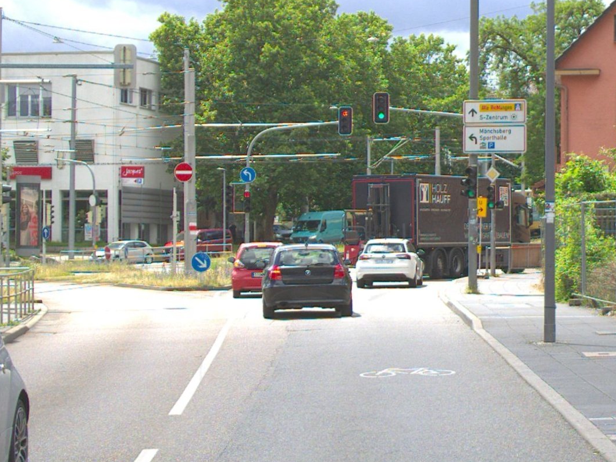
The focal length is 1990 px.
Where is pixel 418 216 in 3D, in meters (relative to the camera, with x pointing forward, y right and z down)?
(69.49, 3.87, -0.50)

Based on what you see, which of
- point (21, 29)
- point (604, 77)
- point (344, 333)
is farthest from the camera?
point (21, 29)

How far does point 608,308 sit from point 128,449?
72.4 feet

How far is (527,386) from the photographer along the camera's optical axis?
21.1 meters

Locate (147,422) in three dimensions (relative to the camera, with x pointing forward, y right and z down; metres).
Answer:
(18.43, -1.48, 1.75)

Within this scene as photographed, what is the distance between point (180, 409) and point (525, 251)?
56515 mm

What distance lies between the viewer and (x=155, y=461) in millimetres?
14826

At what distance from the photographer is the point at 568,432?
15899mm

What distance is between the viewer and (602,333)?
30811mm

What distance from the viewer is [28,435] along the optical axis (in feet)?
40.4

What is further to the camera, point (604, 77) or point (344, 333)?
point (604, 77)

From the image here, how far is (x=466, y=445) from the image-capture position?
49.9ft

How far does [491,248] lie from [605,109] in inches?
467

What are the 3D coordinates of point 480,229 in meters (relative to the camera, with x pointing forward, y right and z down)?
(72.27, 6.26, -0.06)

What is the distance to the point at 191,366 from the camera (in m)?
26.7

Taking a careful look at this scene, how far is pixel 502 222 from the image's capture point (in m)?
64.9

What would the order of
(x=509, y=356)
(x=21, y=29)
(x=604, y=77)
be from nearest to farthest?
(x=509, y=356)
(x=604, y=77)
(x=21, y=29)

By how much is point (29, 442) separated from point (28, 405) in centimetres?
23

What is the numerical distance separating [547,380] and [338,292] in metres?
16.2

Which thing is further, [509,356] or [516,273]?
[516,273]

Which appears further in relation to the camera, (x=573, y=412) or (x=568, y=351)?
(x=568, y=351)

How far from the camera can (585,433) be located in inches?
625

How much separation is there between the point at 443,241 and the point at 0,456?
193 ft
